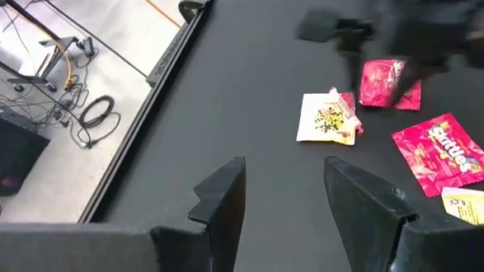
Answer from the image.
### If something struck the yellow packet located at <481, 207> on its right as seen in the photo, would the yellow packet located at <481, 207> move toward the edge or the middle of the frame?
the middle

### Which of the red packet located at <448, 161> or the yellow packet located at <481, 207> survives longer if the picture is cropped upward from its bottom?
the red packet

